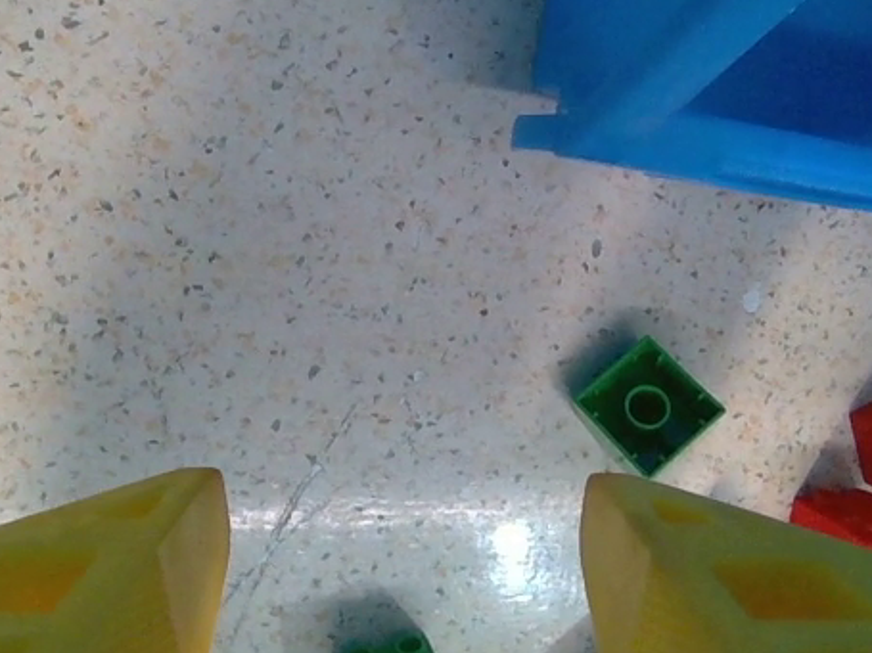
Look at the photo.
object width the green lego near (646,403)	3.0 cm
